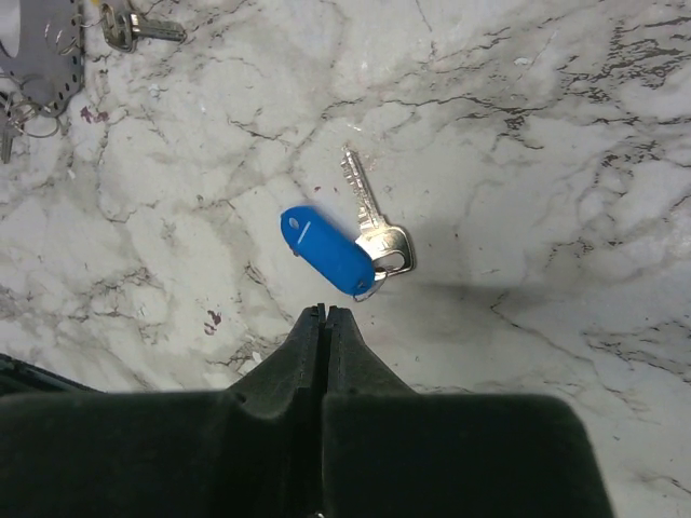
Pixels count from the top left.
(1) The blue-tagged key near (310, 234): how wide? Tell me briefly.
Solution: The width of the blue-tagged key near (310, 234) is 0.020 m.
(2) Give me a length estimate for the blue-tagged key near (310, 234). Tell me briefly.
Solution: The length of the blue-tagged key near (310, 234) is about 0.050 m.
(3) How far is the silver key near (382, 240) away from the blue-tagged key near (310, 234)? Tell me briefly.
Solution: Going straight from the silver key near (382, 240) to the blue-tagged key near (310, 234) covers 0.032 m.
